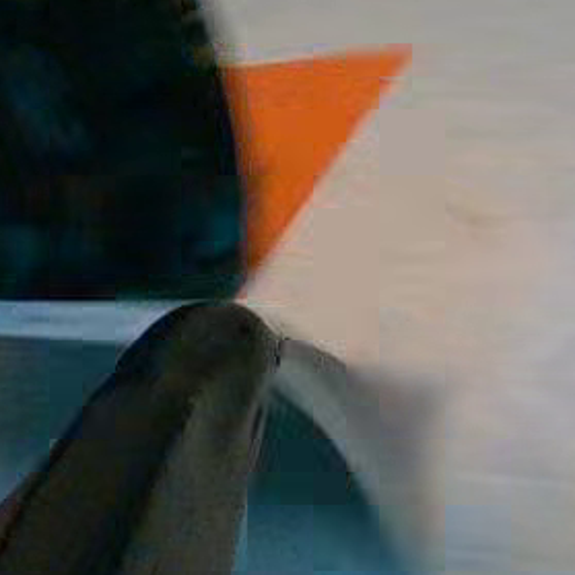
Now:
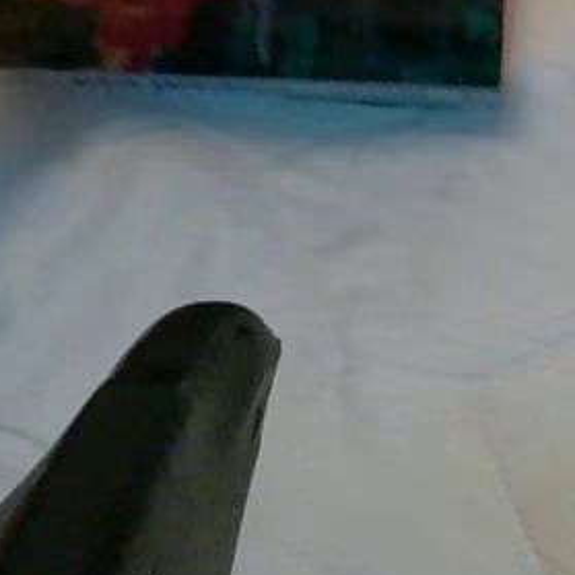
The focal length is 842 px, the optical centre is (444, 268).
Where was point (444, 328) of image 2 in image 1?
[503, 352]
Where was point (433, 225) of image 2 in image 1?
[477, 310]
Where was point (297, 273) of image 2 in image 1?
[411, 342]
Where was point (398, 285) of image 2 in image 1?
[470, 338]
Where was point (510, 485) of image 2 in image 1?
[565, 412]
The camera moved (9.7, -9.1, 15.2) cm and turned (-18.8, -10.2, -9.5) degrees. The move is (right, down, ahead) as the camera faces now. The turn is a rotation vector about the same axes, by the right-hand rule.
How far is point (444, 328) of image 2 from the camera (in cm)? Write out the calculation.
Same point in image 1: (503, 352)
Lens distortion: small
Corrected for the turn = (503, 352) rotated by (18.8, 10.2, 9.5) degrees = (669, 93)
Parallax in y = 93 - 328 = -235 px
Pixels from centre = 93 - 268 = -175 px
Depth = (focal length * move down - pixels from centre * move ahead) / parallax = (842 * (-9.1) - (-175) * 15.2) / (-235) = (-7662.2 - (-2660)) / (-235) = -5002.2 / (-235) = 21.3 cm
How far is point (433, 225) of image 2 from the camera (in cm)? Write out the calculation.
Same point in image 1: (477, 310)
Lens distortion: small
Corrected for the turn = (477, 310) rotated by (18.8, 10.2, 9.5) degrees = (651, 44)
Parallax in x = 651 - 433 = 218 px
Pixels from centre = 651 - 444 = 207 px
Depth = (focal length * move right - pixels from centre * move ahead) / parallax = (842 * 9.7 - 207 * 15.2) / 218 = (8167.4 - 3146.4) / 218 = 5021 / 218 = 23.0 cm
